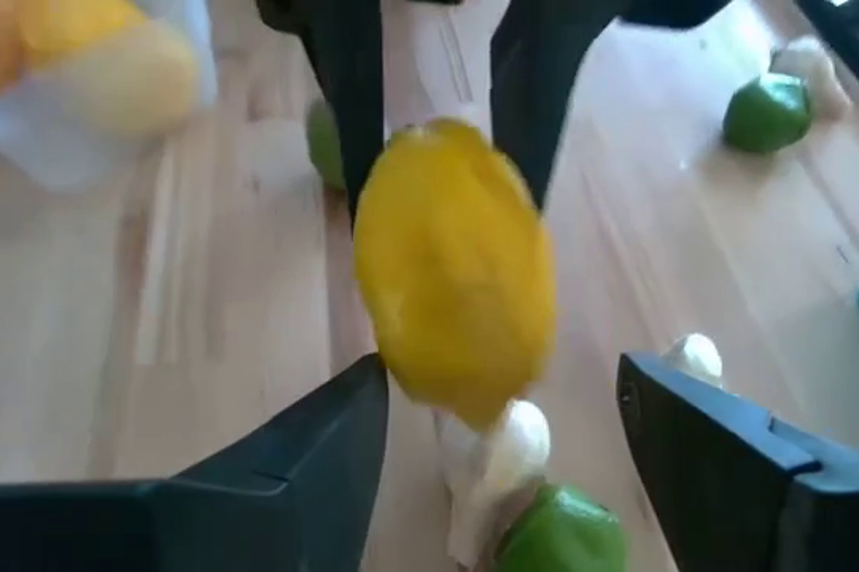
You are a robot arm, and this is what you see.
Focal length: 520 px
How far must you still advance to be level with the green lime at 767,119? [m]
The green lime at 767,119 is 0.238 metres ahead.

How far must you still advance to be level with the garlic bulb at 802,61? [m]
The garlic bulb at 802,61 is 0.280 metres ahead.

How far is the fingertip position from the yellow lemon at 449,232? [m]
Distance is 0.033 metres.

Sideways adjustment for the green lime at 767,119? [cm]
About 17.6 centimetres to the right.

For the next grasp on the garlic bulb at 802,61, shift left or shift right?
From what I can see, right.

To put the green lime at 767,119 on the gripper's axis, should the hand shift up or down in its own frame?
For pointing at the green lime at 767,119, the required vertical shift in the gripper's own frame is up.

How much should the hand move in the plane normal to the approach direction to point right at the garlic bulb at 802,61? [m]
You'd move 0.216 metres to the right and 0.077 metres up.

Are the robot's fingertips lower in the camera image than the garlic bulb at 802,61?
Yes.

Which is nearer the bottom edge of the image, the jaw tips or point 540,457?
Point 540,457 is nearer the bottom of the image than the jaw tips.

